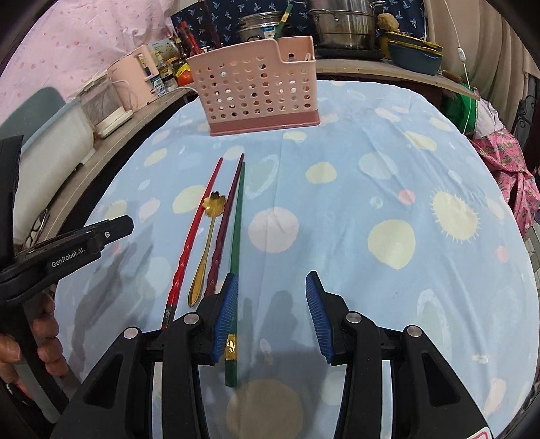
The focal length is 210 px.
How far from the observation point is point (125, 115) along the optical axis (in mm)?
486

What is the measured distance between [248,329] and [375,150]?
0.792 feet

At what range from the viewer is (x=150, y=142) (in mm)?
382

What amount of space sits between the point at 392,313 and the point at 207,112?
357 millimetres

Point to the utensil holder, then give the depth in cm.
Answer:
(258, 89), 25.3 cm

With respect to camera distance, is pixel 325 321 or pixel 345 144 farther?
pixel 345 144

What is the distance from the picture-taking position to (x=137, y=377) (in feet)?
0.153

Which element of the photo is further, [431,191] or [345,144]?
[345,144]

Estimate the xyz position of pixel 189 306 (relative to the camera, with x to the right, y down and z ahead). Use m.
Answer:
(-0.068, 0.066, 0.155)

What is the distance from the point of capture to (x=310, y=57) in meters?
0.238

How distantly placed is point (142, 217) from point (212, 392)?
22.0cm

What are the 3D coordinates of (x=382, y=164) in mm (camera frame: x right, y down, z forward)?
(129, -72, 210)

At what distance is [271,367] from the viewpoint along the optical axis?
11.8 centimetres

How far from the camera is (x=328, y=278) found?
15.0cm

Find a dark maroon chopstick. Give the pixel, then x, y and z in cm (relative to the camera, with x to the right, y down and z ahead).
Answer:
[224,226], at (-4.5, 0.0, 19.9)

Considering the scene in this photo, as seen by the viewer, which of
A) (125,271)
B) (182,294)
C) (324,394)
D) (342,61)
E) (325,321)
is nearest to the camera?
(325,321)

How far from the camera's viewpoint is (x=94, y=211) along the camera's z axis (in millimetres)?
283

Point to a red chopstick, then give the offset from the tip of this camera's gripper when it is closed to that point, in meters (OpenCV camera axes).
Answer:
(194, 232), offset (-0.079, -0.030, 0.073)

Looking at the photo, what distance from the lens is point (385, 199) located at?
181 millimetres

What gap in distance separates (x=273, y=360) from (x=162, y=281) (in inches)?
4.85

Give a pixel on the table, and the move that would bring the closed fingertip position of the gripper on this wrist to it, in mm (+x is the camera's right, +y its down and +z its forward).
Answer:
[371,209], offset (91, -52, 49)
